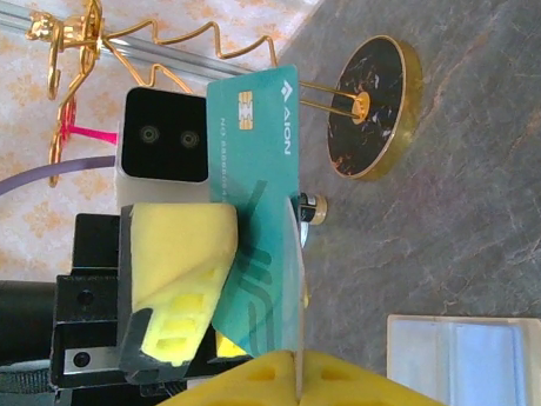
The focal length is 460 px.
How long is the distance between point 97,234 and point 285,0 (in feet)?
2.087

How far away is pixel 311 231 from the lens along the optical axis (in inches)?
24.01

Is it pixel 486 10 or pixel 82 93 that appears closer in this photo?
pixel 486 10

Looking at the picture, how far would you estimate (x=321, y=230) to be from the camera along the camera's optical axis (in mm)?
581

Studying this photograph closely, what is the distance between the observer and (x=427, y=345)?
36.2 centimetres

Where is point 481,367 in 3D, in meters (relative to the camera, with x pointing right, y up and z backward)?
(0.146, -0.114, -0.308)

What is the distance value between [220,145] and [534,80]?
264mm

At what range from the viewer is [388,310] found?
1.406 ft

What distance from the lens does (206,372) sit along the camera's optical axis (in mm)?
182

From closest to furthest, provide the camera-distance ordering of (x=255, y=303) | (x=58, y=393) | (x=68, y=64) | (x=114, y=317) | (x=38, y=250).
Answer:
(x=255, y=303) → (x=114, y=317) → (x=58, y=393) → (x=38, y=250) → (x=68, y=64)

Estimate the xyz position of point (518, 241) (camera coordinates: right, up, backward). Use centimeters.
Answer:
(17.0, -2.7, -30.3)

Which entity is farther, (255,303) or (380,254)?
(380,254)

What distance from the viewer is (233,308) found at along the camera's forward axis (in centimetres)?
14.7

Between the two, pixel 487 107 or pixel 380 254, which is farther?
pixel 380 254

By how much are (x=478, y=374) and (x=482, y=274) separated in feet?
0.231

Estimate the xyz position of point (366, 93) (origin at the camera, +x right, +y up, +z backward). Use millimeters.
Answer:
(103, 117, -485)

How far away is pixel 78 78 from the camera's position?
39.1 cm

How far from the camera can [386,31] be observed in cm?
50.4

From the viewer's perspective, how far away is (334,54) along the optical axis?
62.3 centimetres

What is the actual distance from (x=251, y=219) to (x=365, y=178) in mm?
364

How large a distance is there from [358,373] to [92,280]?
139mm

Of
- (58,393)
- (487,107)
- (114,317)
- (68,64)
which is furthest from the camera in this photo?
(68,64)

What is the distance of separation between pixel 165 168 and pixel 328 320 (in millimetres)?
370
